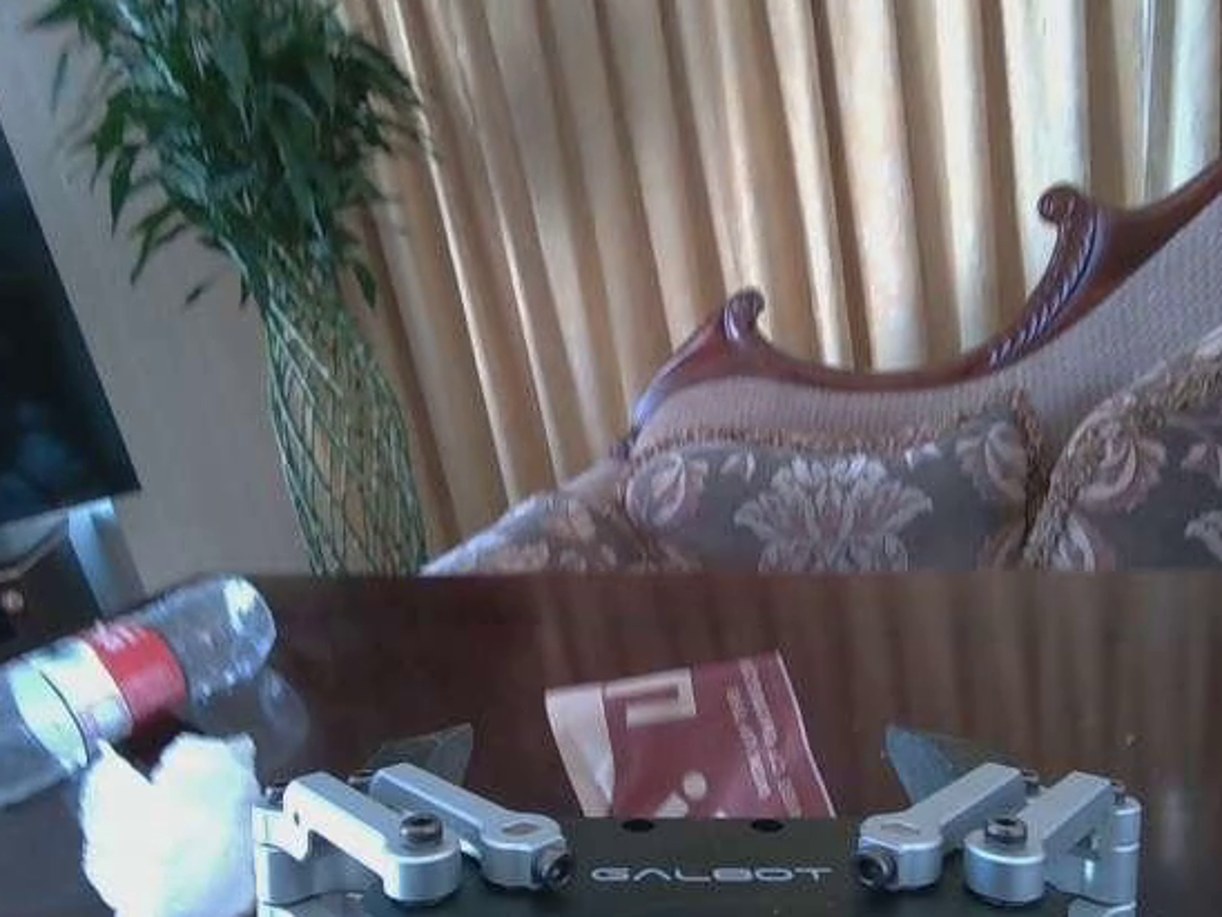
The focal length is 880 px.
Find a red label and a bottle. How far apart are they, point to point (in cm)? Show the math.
Red label: at (137, 657), depth ≈ 44.6 cm
Bottle: at (16, 726), depth ≈ 41.0 cm
Difference in the image plane ≈ 4.6 cm
Depth difference = 44.6 - 41.0 = 3.6 cm
Straight-line distance = sqrt(difference in the image plane^2 + depth difference^2) = sqrt(4.6^2 + 3.6^2) = 5.8 cm
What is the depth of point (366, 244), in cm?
260.1
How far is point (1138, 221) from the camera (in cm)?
136.8
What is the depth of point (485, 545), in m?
1.469
